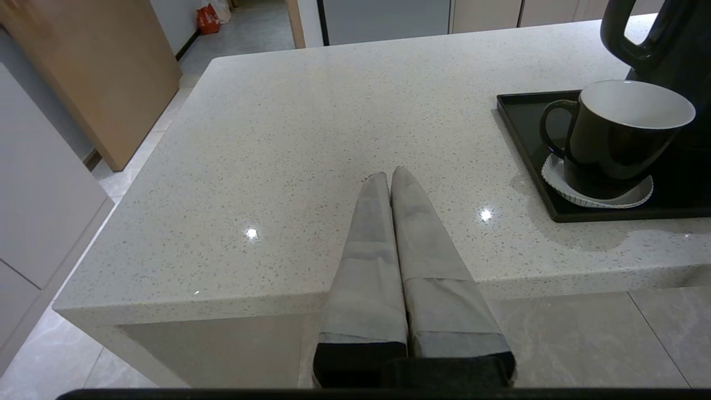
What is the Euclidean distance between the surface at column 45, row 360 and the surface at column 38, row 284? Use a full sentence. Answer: A straight line from the surface at column 45, row 360 to the surface at column 38, row 284 would be 30.7 centimetres long.
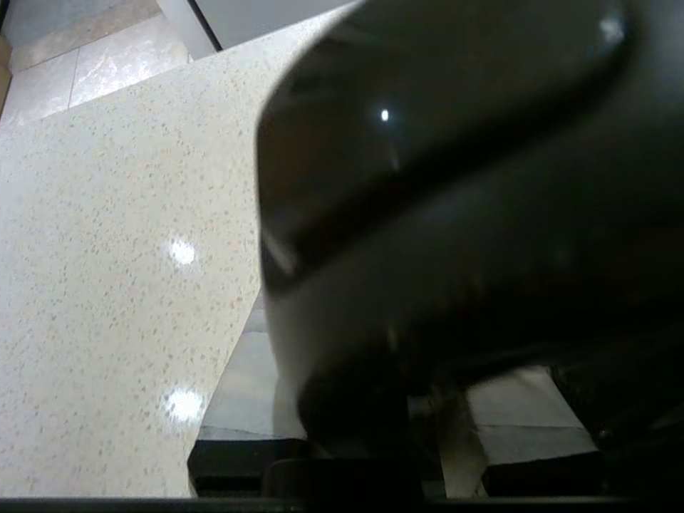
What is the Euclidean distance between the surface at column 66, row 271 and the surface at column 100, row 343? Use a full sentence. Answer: A straight line from the surface at column 66, row 271 to the surface at column 100, row 343 would be 8.7 centimetres long.
